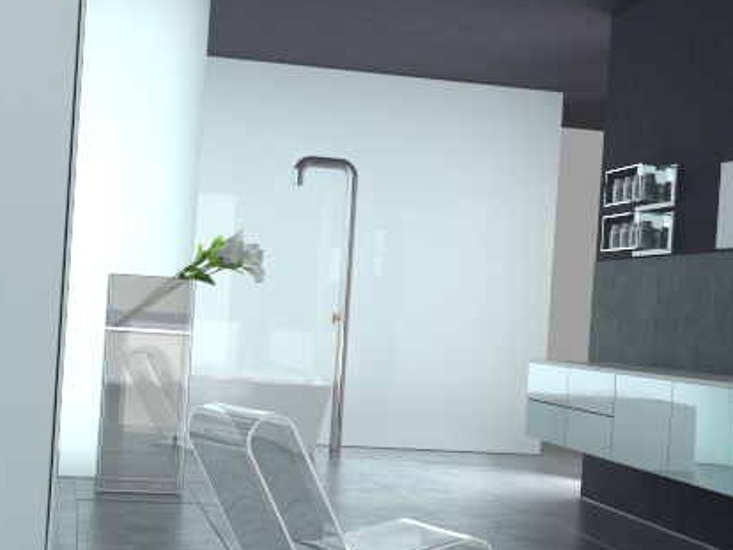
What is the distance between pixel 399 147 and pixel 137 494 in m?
6.18

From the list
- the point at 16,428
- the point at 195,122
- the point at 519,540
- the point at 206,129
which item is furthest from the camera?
the point at 206,129

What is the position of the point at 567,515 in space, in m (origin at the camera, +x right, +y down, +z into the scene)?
(1.41, 1.70, 10.94)

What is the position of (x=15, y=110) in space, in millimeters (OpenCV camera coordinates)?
(-1126, -527, 5149)

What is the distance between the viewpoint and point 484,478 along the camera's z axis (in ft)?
43.7

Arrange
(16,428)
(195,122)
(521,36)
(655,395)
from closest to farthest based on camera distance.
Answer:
(16,428), (655,395), (195,122), (521,36)

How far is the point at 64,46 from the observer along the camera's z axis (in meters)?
5.18

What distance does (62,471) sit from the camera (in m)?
11.5

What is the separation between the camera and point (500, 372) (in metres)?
16.1

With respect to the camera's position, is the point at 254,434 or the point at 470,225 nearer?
the point at 254,434

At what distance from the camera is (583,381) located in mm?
10036

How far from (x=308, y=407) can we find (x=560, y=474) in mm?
2397

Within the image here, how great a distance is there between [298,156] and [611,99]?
14.4ft

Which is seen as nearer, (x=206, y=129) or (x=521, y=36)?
(x=521, y=36)

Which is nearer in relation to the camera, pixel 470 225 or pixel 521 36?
pixel 521 36

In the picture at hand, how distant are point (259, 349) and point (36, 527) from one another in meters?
10.5

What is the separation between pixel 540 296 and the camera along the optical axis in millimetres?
16164

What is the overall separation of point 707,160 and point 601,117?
7898mm

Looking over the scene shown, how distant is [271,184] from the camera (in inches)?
617

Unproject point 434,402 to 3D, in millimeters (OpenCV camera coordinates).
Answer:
(697, 1300, 15948)

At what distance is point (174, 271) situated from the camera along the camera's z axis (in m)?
11.7

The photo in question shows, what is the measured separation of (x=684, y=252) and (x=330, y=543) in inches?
179

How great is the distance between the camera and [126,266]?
11611mm
